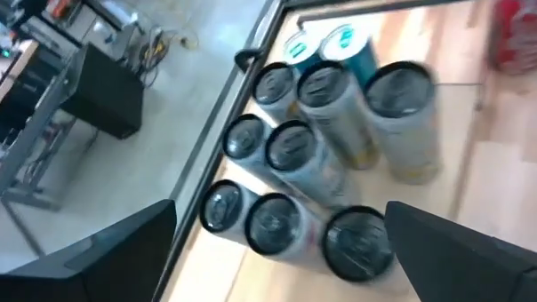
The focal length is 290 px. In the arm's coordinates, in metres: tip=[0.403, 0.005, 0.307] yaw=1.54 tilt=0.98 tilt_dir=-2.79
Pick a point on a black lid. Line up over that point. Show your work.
Black lid: at (357, 252)
Where the gripper would land: (353, 264)
Error right in the picture ≈ 0.005 m
Error up in the picture ≈ 0.007 m
Picture right, in the arm's axes = (cos(yaw), sin(yaw)) = (cos(1.54), sin(1.54)) = (0.031, 1.000)
Picture up, in the arm's axes = (-sin(yaw), cos(yaw)) = (-1.000, 0.031)
Move = error right * picture right + error up * picture up = 0.005 * (0.031, 1.000) + 0.007 * (-1.000, 0.031) = (-0.007, 0.005) m
Goal = tip + move = (0.403, 0.005) + (-0.007, 0.005) = (0.396, 0.010) m
Length of the move = sqrt((-0.007)^2 + 0.005^2) = 0.009 m
Already lined up (within 0.02 m)? 0.009 < 0.02, so yes
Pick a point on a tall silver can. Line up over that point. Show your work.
Tall silver can: at (302, 160)
Where the gripper would land: (353, 264)
Error right in the picture ≈ -0.028 m
Error up in the picture ≈ 0.090 m
Picture right, in the arm's axes = (cos(yaw), sin(yaw)) = (cos(1.54), sin(1.54)) = (0.031, 1.000)
Picture up, in the arm's axes = (-sin(yaw), cos(yaw)) = (-1.000, 0.031)
Move = error right * picture right + error up * picture up = -0.028 * (0.031, 1.000) + 0.090 * (-1.000, 0.031) = (-0.091, -0.025) m
Goal = tip + move = (0.403, 0.005) + (-0.091, -0.025) = (0.312, -0.020) m
Length of the move = sqrt((-0.091)^2 + (-0.025)^2) = 0.094 m
Already lined up (within 0.02 m)? 0.094 >= 0.02, so no
